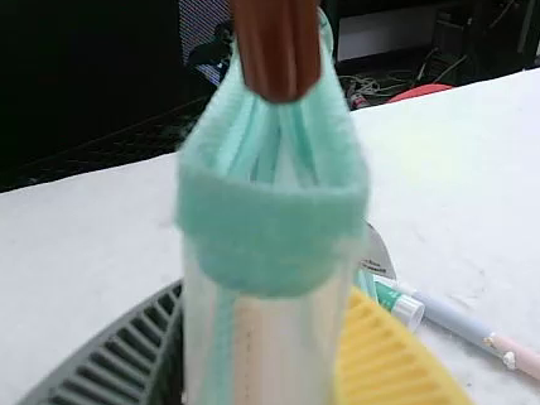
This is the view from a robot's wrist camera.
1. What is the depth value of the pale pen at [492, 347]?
I'd say 34.9 cm.
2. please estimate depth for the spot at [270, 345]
It's 10.8 cm away.
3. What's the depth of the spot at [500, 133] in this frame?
Depth: 57.7 cm.
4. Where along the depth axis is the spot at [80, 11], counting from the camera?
That's 60.2 cm.
